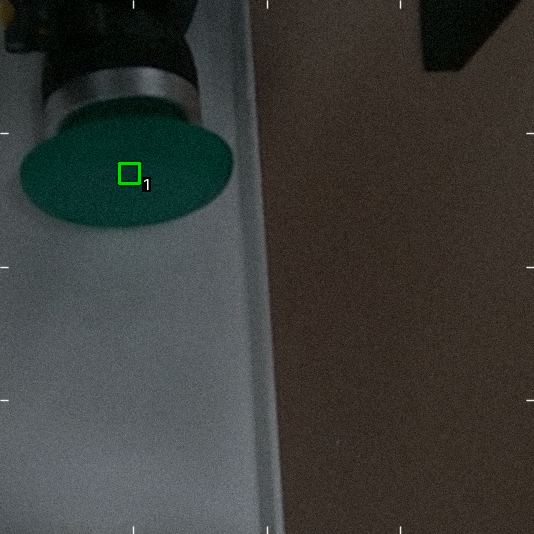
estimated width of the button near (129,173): 3.8 centimetres
